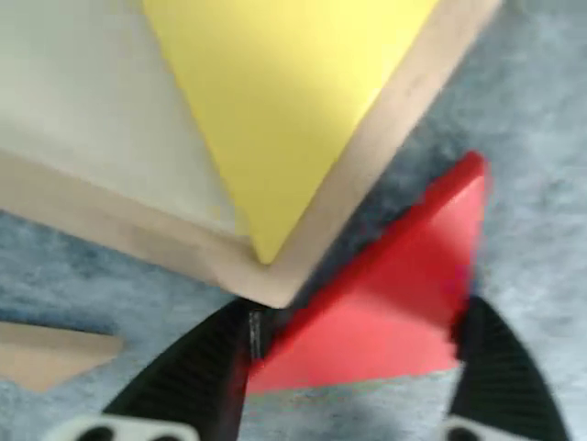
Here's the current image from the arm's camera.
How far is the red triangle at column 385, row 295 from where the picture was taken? Roughly 4.3 in.
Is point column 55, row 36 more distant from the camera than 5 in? No.
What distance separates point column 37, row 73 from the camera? Roughly 2.9 in.
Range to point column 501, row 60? Roughly 3.0 in.
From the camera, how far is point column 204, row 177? Roughly 3.4 in.
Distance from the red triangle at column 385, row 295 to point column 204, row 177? Roughly 2.2 in.
